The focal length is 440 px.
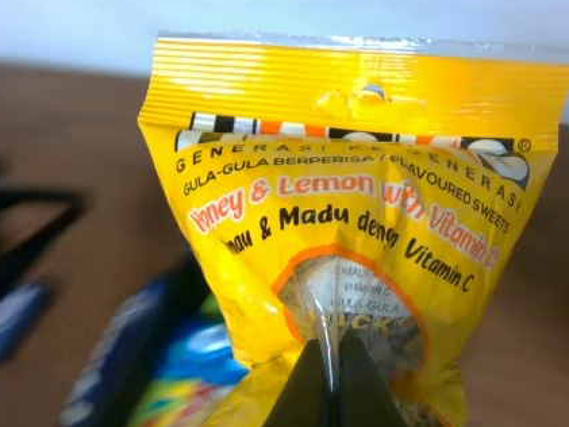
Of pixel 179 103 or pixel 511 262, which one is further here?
pixel 511 262

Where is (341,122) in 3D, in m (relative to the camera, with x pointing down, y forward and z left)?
(-0.024, 0.114, -0.015)

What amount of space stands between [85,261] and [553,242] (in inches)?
17.62

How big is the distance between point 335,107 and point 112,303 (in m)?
0.39

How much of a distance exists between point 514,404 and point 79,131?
57.2 centimetres

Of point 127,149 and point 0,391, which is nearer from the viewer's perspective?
point 0,391

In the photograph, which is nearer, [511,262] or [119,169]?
[511,262]

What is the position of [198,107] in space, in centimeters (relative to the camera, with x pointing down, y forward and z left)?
(-2.8, 11.9, 2.3)

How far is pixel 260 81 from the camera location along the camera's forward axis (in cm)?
11.5

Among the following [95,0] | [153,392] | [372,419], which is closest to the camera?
[372,419]

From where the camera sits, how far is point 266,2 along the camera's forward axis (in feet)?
1.52

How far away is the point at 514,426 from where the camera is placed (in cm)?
28.5

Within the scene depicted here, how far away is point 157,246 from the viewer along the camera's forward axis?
18.05 inches

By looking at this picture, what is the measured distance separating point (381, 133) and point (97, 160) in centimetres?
50.5

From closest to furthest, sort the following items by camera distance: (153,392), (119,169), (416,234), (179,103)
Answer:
1. (416,234)
2. (179,103)
3. (153,392)
4. (119,169)

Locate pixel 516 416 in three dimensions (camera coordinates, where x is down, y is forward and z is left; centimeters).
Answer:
(14.1, 28.7, -16.1)

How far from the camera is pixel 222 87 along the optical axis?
11.7 cm

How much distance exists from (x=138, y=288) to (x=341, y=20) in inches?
13.16

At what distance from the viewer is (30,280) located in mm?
486

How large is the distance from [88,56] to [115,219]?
334 mm

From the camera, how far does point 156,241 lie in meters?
0.46

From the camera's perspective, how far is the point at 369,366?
3.00 inches

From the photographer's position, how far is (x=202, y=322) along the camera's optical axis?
0.35 metres
